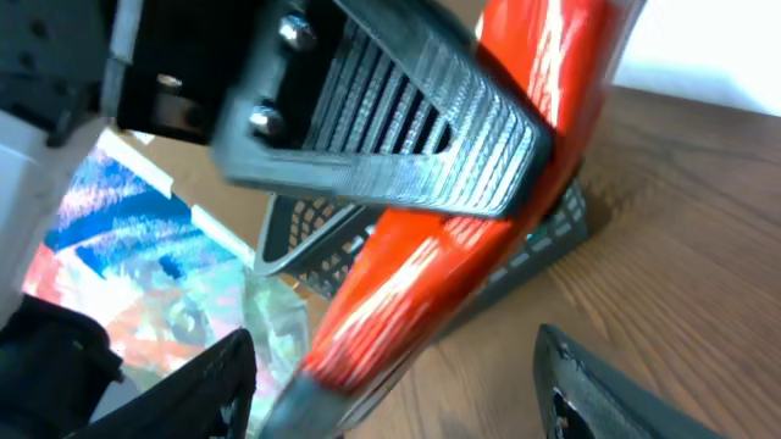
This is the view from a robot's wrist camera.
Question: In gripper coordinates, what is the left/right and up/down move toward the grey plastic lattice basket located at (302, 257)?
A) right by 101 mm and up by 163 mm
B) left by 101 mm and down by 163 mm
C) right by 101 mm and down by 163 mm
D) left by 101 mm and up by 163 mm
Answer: B) left by 101 mm and down by 163 mm

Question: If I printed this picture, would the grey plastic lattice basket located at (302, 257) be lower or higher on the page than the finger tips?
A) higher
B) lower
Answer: A) higher

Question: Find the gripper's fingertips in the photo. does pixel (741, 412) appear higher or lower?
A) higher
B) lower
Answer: B) lower

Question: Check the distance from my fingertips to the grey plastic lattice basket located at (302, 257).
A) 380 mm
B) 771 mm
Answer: A) 380 mm

